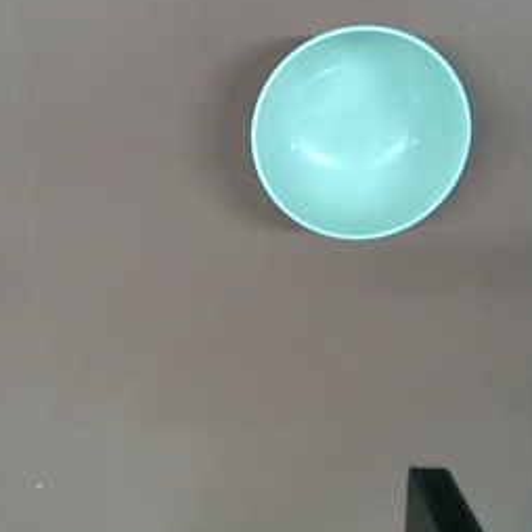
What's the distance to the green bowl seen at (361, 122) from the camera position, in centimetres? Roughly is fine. It's about 55 cm away.
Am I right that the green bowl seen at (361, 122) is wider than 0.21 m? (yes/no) no
